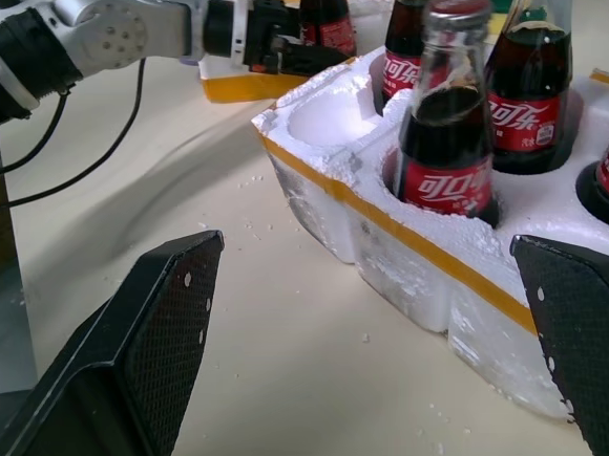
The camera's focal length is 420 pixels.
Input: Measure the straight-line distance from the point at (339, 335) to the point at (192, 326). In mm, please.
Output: approx 209 millimetres
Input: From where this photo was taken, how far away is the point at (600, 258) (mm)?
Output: Around 77 millimetres.
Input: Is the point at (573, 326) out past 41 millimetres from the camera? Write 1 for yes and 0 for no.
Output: 1
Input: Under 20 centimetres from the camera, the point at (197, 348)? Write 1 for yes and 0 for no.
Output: 1
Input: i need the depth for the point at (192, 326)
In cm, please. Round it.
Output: The depth is 8 centimetres.
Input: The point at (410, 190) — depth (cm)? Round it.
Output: I'd estimate 22 centimetres.
